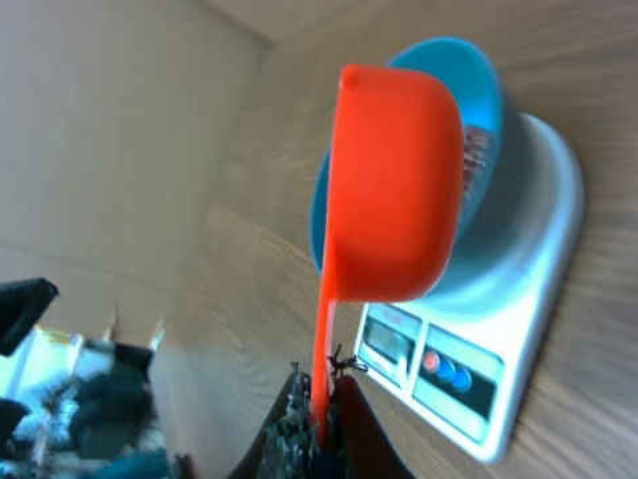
Looking at this photo, what's the depth of point <133, 196>? In meters, please. Just the number.
0.944

Next, the distance between point <45, 321> and point <531, 431>. In meters, please. Just the number.
0.989

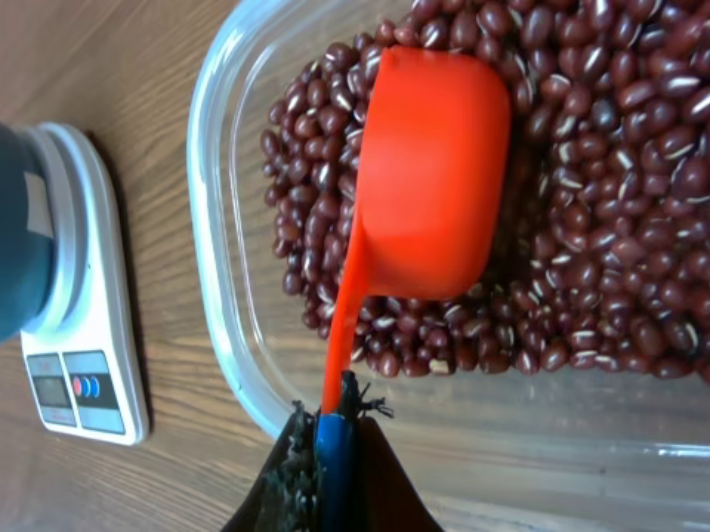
Looking at this photo, what's the depth of point <295, 36>? In meters, please. Just the number.
0.117

Next, the distance between point <419, 173> and point <215, 405>. In meters, please. Just the number.
0.204

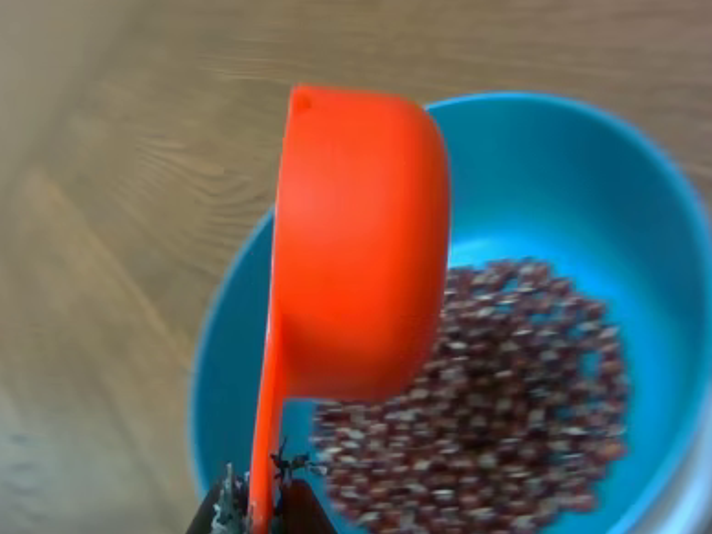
Looking at this photo, what's the depth of point <19, 441>? In meters, please. Just the number.
0.460

Next, the distance between point <19, 441> and point <347, 169>. In meters, please. Just the number.
0.484

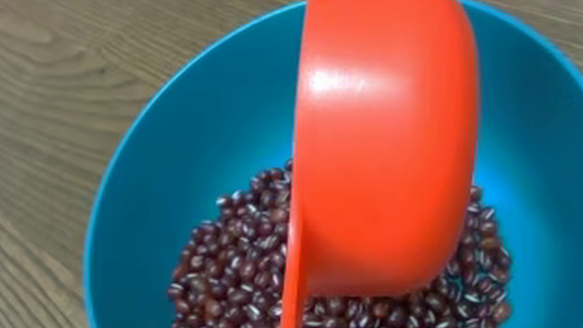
Looking at this photo, what's the depth of point <52, 166>? In meters, please. Just the number.
0.380

Next, the distance between point <401, 129> and point <28, 61>. In meters, please. Just the number.
0.418

